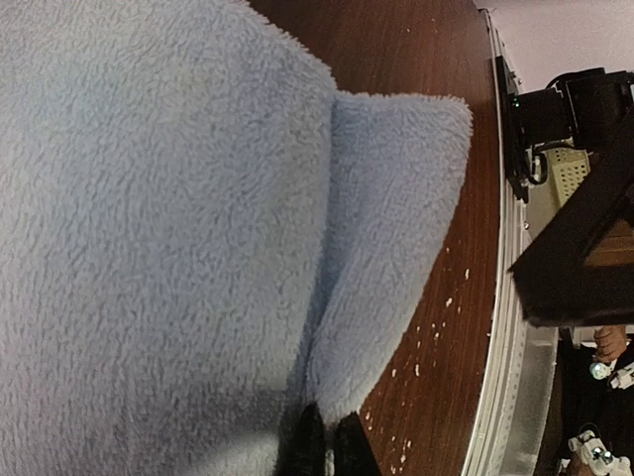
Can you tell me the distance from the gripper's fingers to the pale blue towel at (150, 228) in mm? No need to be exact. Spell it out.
Seventy-five millimetres
